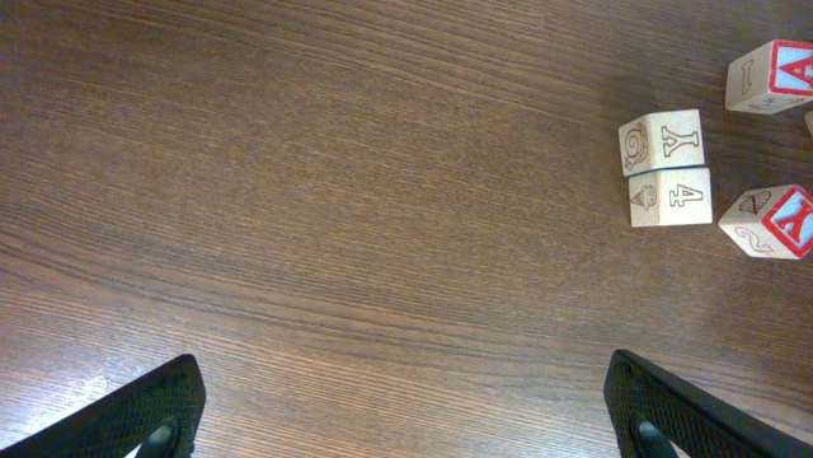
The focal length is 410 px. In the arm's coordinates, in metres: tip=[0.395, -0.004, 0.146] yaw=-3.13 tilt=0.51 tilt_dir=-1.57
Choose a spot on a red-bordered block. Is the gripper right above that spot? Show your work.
Red-bordered block: pixel (792, 56)
Spot straight below the gripper: (403, 299)
Offset right in the picture ≈ 0.211 m
Offset up in the picture ≈ 0.137 m
Picture right, in the arm's axes = (cos(yaw), sin(yaw)) = (cos(-3.13), sin(-3.13)) = (-1.000, -0.012)
Picture up, in the arm's axes = (-sin(yaw), cos(yaw)) = (0.012, -1.000)
Move = offset right · picture right + offset up · picture up = 0.211 · (-1.000, -0.012) + 0.137 · (0.012, -1.000) = (-0.209, -0.140) m
New position = tip + move = (0.395, -0.004) + (-0.209, -0.140) = (0.186, -0.144) m
Distance to move = √((-0.209)² + (-0.140)²) = 0.252 m
Lined up (within 0.02 m)? 0.252 ≥ 0.02, so no
